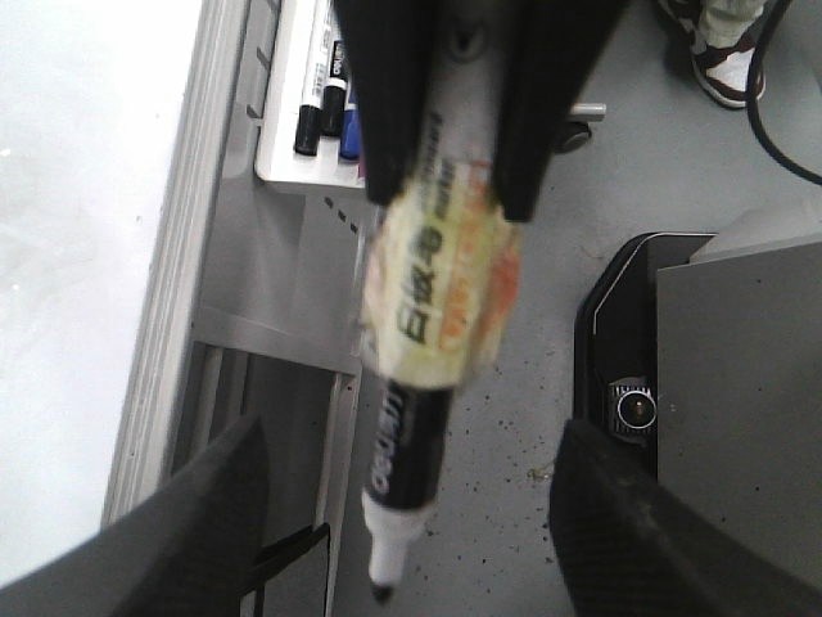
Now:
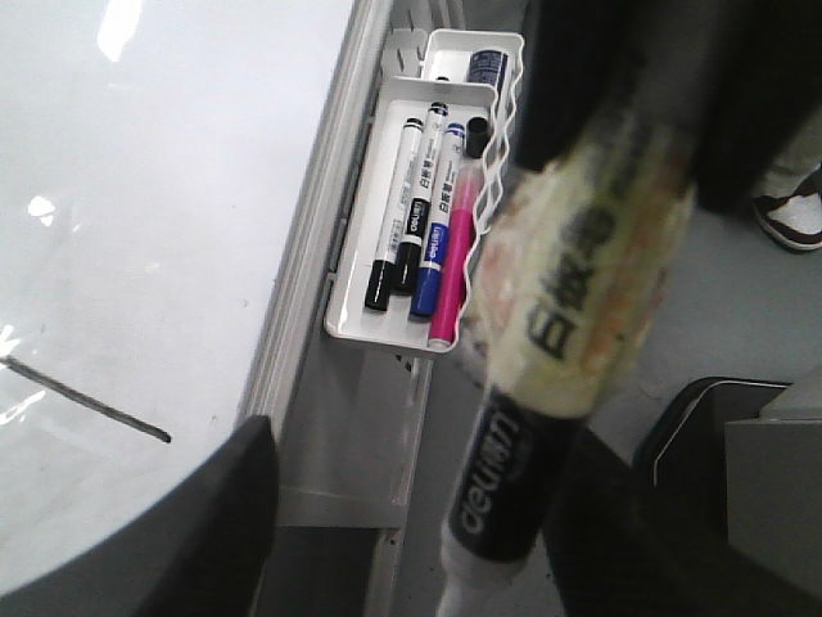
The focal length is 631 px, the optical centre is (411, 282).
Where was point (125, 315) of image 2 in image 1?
[39, 121]
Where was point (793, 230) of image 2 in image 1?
[728, 88]
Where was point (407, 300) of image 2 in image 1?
[335, 143]
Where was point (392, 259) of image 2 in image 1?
[318, 103]
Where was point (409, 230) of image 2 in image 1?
[332, 74]
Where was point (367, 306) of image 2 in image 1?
[297, 152]
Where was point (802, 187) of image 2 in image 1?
[742, 39]
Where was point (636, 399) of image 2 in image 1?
[580, 259]
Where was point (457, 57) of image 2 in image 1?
out of view
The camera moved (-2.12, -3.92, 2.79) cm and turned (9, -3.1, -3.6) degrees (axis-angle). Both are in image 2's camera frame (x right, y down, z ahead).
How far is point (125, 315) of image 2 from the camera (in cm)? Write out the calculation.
Match in image 1: (39, 121)
Lens distortion: small
Without the rotation = (39, 121) rotated by (-9, 3.1, 3.6) degrees = (101, 206)
Disparity in y = 206 − 315 = -109 px
Pixels from centre = 206 − 282 = -76 px
Depth = (focal length × move down − pixels from centre × move ahead) / disparity = (631 × (-3.92) − (-76) × 2.79) / (-109) = (-2473.52 − (-212.04)) / (-109) = -2261.48 / (-109) = 20.7 cm
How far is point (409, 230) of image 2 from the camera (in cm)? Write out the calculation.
Match in image 1: (332, 74)
Lens distortion: small
Without the rotation = (332, 74) rotated by (-9, 3.1, 3.6) degrees = (378, 177)
Disparity in y = 177 − 230 = -53 px
Pixels from centre = 177 − 282 = -105 px
Depth = (focal length × move down − pixels from centre × move ahead) / disparity = (631 × (-3.92) − (-105) × 2.79) / (-53) = (-2473.52 − (-292.95)) / (-53) = -2180.57 / (-53) = 41.1 cm
